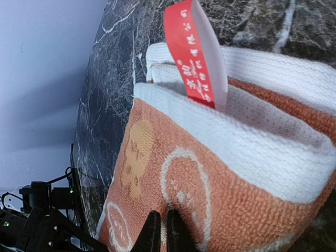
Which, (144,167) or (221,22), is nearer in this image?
(221,22)

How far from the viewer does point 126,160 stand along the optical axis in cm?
15.0

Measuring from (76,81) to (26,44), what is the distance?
19.8 cm

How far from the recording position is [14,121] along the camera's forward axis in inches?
17.50

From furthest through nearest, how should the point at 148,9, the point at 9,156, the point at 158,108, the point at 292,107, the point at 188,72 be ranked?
the point at 9,156 > the point at 148,9 > the point at 158,108 > the point at 188,72 > the point at 292,107

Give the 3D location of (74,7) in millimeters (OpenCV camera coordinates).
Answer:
(-251, -338, 389)

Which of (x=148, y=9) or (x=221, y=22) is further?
(x=148, y=9)

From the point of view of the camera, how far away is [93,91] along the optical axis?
1.056ft

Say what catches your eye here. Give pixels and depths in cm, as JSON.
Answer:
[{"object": "red tag", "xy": [191, 52], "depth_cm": 6.3}]

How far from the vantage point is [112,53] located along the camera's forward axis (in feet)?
0.813

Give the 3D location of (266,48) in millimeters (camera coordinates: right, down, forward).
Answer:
(44, -33, 63)

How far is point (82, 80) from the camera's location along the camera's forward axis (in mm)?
497

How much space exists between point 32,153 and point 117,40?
0.535 meters

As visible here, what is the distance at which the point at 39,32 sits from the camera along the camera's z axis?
376 millimetres

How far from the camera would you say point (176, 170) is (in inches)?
3.81

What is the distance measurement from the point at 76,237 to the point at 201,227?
168 millimetres

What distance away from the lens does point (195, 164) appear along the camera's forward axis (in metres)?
0.085
